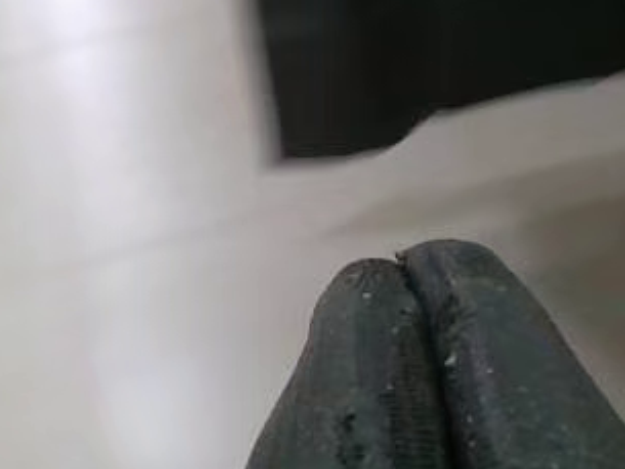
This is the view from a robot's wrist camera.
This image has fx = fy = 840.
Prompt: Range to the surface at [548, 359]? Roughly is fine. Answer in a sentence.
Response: Seen from the camera, the surface at [548, 359] lies at a depth of 7 cm.

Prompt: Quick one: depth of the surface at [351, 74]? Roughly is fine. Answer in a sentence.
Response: The range from the camera to the surface at [351, 74] is 93 cm.

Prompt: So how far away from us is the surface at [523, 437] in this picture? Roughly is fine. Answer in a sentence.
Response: From the lens, the surface at [523, 437] is about 6 cm away.

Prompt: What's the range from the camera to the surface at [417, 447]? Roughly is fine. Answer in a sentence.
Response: From the look of it, the surface at [417, 447] is 7 cm from the camera.

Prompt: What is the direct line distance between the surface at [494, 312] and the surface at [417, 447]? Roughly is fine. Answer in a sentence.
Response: In the real scene, the surface at [494, 312] and the surface at [417, 447] are separated by 2 cm, point to point.

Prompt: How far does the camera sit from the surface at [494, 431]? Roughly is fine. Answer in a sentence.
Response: In this image, the depth of the surface at [494, 431] is roughly 7 cm.

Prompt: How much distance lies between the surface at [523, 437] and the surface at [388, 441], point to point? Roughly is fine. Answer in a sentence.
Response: As the crow flies, the surface at [523, 437] to the surface at [388, 441] is 1 cm.

